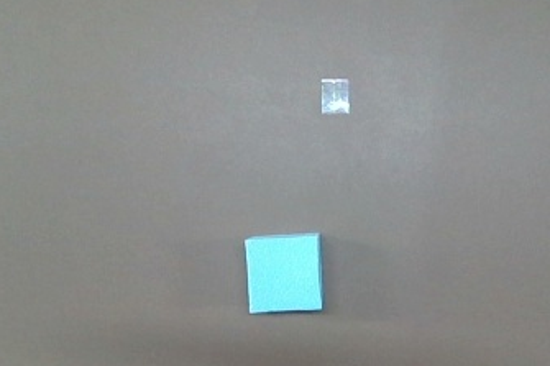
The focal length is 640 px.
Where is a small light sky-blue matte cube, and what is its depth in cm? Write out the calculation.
Position in the image: (284, 263)
Endpoints: (282, 235), (286, 310)
Size in pixels = √((286 - 282)² + (310 - 235)²) = 75 px
True size ≈ 6.1 cm
Depth = focal length · true size / size in pixels = 640 · 6.1 / 75 = 52.1 cm
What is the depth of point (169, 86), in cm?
55.8
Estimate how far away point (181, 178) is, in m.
0.565
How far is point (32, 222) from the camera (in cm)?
57.5
